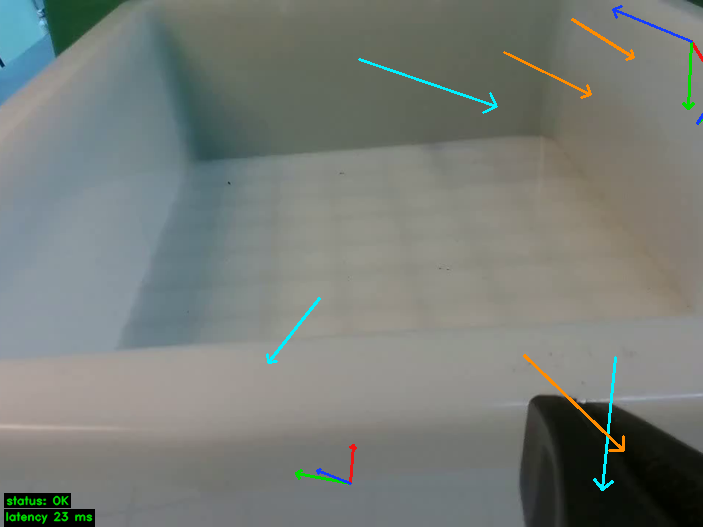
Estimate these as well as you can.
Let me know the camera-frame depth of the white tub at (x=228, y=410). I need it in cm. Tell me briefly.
It's about 13.6cm away.
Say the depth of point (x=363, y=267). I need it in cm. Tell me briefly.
Around 42.6cm.
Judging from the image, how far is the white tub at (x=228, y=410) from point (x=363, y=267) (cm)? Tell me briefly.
Estimated: 29.3cm.
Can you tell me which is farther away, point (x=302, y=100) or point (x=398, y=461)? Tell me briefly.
Looks like point (x=302, y=100).
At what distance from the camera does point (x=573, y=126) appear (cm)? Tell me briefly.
Close to 55.1cm.
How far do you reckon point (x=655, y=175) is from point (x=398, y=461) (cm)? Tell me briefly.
Looks like 35.0cm.
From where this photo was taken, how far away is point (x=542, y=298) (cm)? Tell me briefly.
I'd estimate 39.0cm.
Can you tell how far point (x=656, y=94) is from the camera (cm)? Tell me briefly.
I'd say 42.3cm.
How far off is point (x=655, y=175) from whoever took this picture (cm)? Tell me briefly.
I'd say 42.2cm.
